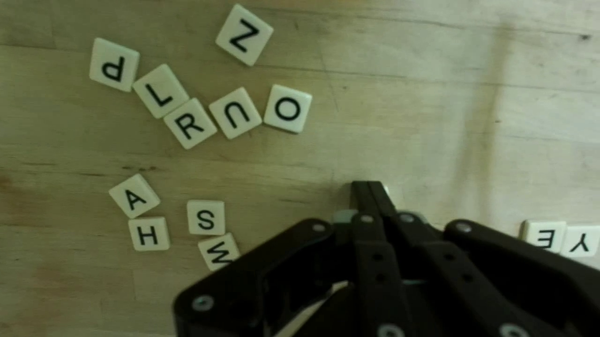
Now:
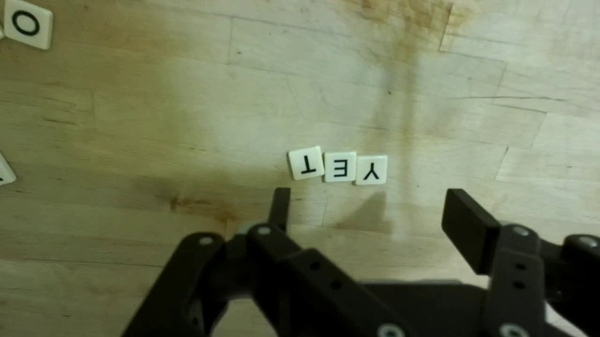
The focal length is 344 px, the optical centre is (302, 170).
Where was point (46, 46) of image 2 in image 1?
[301, 129]
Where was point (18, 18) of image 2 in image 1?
[282, 104]
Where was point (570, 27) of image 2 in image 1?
out of view
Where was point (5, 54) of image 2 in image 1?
[256, 139]
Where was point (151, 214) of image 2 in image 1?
hidden
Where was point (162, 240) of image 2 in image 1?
hidden
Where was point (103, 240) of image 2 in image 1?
hidden
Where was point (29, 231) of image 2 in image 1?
hidden
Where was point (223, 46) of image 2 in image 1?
[481, 116]
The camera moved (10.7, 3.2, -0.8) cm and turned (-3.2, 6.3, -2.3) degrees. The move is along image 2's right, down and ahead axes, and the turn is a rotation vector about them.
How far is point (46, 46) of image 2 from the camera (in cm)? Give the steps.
Match in image 1: (301, 129)
Lens distortion: small
With the camera's turn undone = (301, 129) rotated by (3.2, -6.3, 2.3) degrees = (265, 108)
Parallax in x = 265 - 46 = 219 px
Pixels from centre = 265 - 302 = -37 px
Depth = (focal length * move right - pixels from centre * move ahead) / parallax = (344 * 10.7 - (-37) * (-0.8)) / 219 = (3680.8 - 29.6) / 219 = 3651.2 / 219 = 16.7 cm
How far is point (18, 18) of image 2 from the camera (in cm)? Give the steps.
Match in image 1: (282, 104)
Lens distortion: small
With the camera's turn undone = (282, 104) rotated by (3.2, -6.3, 2.3) degrees = (246, 81)
Parallax in x = 246 - 18 = 228 px
Pixels from centre = 246 - 302 = -56 px
Depth = (focal length * move right - pixels from centre * move ahead) / parallax = (344 * 10.7 - (-56) * (-0.8)) / 228 = (3680.8 - 44.8) / 228 = 3636 / 228 = 15.9 cm
